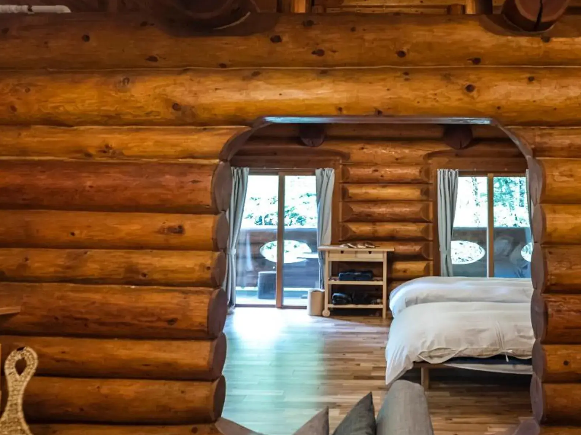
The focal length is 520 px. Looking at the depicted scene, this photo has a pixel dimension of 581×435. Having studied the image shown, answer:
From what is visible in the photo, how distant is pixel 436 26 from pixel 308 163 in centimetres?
482

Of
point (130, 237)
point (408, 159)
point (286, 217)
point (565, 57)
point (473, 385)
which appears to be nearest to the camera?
point (565, 57)

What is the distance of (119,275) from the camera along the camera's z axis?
3.83 m

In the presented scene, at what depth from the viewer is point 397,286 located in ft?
25.8

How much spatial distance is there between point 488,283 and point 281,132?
3745 millimetres

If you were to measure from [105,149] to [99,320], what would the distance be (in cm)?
113

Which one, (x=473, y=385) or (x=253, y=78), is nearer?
(x=253, y=78)

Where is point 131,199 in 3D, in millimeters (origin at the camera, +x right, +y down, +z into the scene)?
(-1024, -144, 3763)

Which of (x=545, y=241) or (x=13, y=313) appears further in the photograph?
(x=13, y=313)

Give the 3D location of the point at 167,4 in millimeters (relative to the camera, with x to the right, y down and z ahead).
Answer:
(-1532, -2740, 6819)

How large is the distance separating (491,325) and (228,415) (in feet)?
7.72

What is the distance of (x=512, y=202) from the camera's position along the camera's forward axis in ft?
28.0

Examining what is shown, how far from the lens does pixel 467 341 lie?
14.8 feet

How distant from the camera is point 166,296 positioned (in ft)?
12.3

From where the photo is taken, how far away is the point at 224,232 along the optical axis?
150 inches

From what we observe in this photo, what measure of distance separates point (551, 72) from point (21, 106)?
11.9ft

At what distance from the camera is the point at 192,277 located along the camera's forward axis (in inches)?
146

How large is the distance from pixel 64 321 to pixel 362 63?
2625mm

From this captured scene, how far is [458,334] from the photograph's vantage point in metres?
4.54

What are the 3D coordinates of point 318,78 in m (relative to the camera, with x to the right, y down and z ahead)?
(0.20, -0.96, 3.53)

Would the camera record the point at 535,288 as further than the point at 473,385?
No

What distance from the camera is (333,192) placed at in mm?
8286

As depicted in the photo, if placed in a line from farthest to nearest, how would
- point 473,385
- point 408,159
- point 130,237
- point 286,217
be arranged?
1. point 286,217
2. point 408,159
3. point 473,385
4. point 130,237
